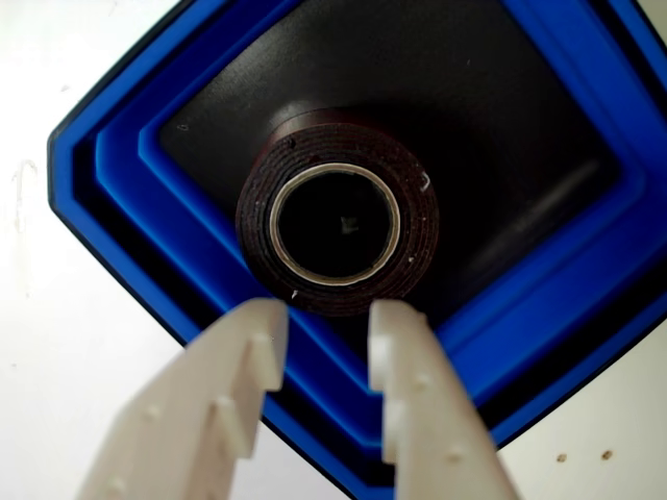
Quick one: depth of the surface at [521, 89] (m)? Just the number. 0.154
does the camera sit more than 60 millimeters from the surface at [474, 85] yes
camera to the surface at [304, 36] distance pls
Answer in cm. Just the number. 14.9
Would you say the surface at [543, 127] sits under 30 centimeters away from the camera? yes
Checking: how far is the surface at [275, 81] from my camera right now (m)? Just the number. 0.156
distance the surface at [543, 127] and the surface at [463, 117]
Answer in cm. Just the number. 5.1
